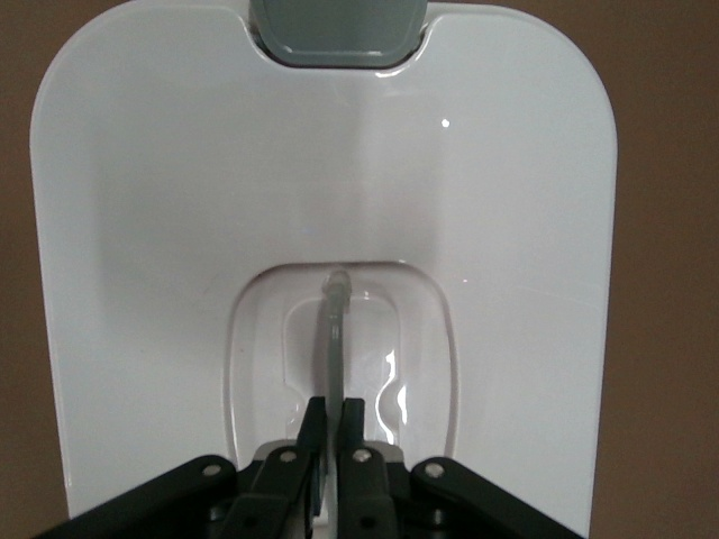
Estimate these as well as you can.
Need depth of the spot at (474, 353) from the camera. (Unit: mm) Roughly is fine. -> 215
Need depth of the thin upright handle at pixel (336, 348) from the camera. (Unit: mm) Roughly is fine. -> 176
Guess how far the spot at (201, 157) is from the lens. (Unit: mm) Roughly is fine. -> 206
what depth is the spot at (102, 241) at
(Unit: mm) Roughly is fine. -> 200
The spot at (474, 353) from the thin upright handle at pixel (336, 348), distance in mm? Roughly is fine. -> 77
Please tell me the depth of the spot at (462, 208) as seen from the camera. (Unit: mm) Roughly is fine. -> 206
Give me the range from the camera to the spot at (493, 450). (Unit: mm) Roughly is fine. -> 224
